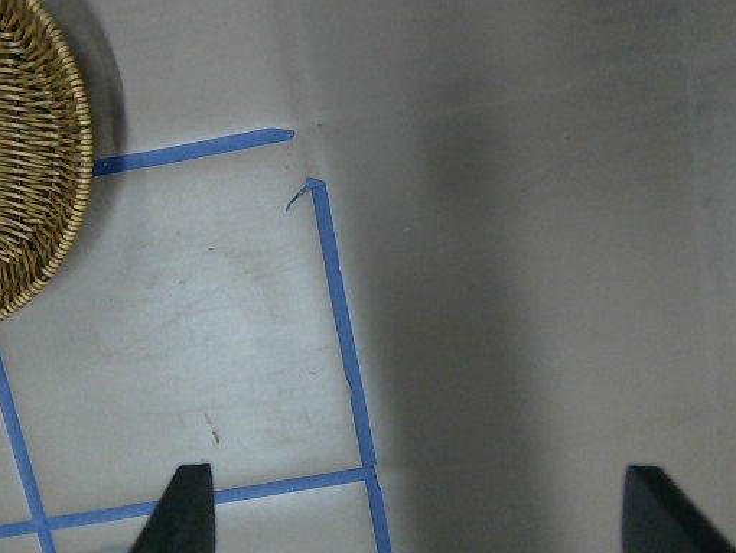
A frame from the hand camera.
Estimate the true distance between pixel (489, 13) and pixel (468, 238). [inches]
Straight line: 5.5 in.
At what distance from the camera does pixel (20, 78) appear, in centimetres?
Somewhere near 40.7 cm.
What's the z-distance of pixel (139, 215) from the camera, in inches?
The camera is 16.9 in from pixel (139, 215).
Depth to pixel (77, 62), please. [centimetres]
It's about 41.1 cm away.
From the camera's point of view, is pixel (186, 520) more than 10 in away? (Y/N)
N
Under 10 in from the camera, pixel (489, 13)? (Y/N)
N
